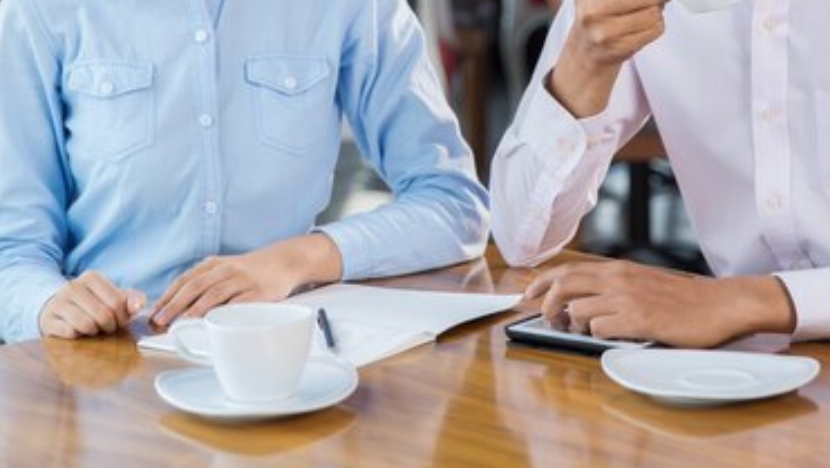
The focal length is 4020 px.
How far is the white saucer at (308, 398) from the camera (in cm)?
269.2
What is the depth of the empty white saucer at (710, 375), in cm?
272.8
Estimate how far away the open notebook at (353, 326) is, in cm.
290.5
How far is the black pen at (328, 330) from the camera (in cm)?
285.2
